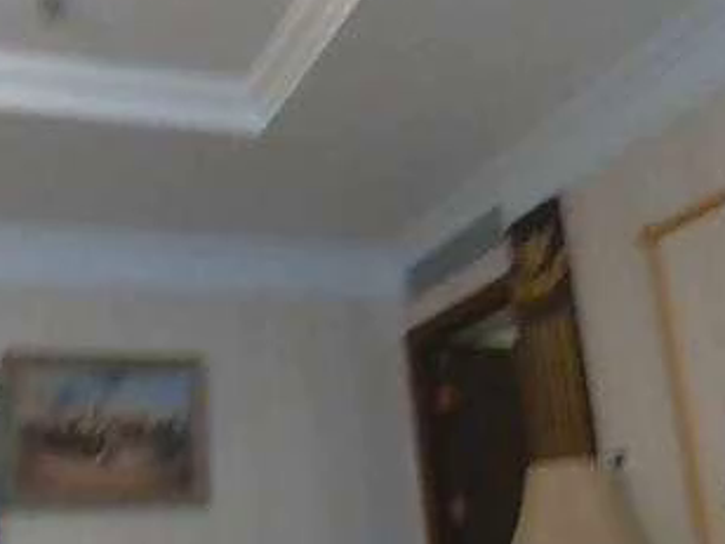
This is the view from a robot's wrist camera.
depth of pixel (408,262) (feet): 14
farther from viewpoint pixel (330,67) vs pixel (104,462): pixel (104,462)
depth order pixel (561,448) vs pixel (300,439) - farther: pixel (300,439)
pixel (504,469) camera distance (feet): 13
